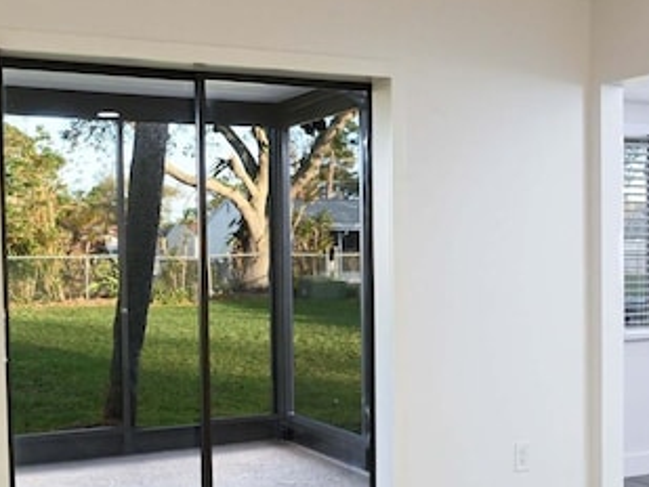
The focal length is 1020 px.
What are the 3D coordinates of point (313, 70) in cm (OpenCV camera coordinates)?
(-4, -69, 415)

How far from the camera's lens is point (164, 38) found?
3913mm

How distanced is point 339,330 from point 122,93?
1.34 metres

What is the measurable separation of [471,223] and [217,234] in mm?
1106

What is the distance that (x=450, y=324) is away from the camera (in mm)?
4409

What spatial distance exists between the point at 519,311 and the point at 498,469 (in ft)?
2.35

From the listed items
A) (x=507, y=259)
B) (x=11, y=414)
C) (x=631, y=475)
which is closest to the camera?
(x=11, y=414)

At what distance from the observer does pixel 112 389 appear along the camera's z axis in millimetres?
4087

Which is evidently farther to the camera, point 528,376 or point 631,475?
point 631,475

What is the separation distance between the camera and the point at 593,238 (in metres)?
4.72

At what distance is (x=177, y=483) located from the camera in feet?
13.8

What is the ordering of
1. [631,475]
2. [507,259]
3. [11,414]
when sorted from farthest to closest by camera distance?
[631,475]
[507,259]
[11,414]

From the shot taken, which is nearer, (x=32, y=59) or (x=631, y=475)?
(x=32, y=59)

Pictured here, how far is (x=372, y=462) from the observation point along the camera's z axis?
446 centimetres

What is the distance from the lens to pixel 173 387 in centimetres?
416

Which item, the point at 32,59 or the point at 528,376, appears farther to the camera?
the point at 528,376

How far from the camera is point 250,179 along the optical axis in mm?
4286

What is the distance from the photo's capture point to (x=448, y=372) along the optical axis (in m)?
4.41

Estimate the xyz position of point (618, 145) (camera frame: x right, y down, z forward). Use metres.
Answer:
(1.39, -0.46, 4.77)

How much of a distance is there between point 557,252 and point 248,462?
1691 mm

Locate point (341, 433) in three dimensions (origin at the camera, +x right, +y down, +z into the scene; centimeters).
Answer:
(8, 84, 450)

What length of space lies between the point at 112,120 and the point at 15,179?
1.40 ft

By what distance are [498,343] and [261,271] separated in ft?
3.65
